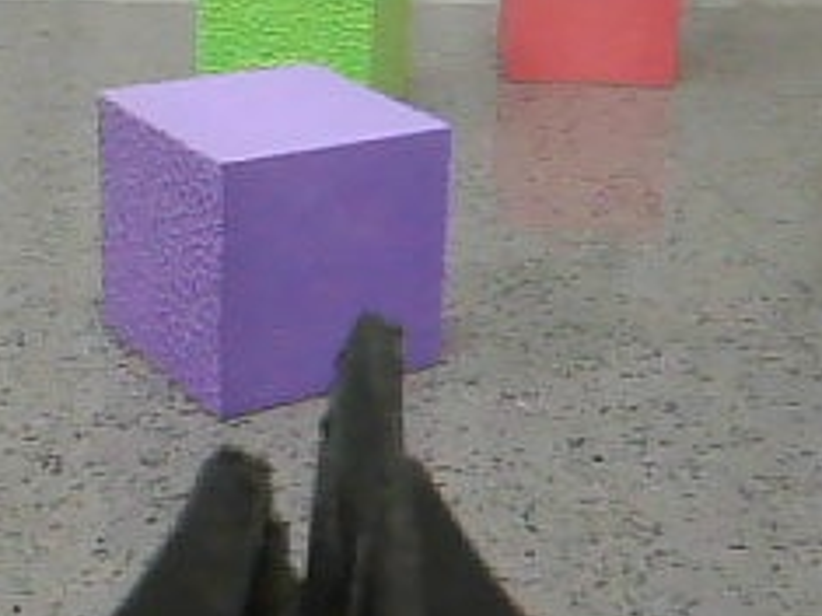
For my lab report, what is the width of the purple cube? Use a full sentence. From the image, the width of the purple cube is estimated at 0.081m.
